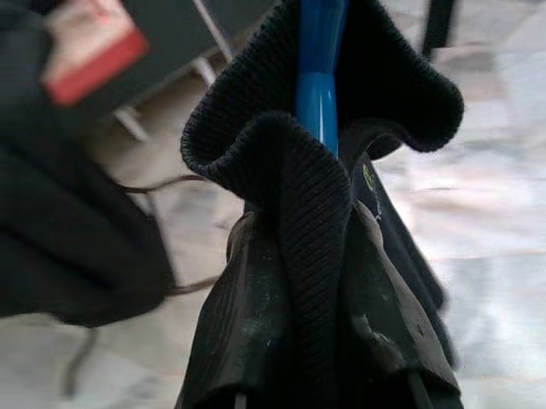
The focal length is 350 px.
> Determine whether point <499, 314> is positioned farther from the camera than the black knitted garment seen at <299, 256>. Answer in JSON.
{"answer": true}
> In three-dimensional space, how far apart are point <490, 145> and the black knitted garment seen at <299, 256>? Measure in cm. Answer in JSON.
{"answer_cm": 104.3}
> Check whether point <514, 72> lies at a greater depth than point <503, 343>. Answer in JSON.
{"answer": true}
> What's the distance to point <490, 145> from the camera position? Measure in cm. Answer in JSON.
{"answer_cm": 91.8}
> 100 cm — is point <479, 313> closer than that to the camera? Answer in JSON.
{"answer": true}
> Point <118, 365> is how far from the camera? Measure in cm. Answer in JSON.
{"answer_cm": 92.2}
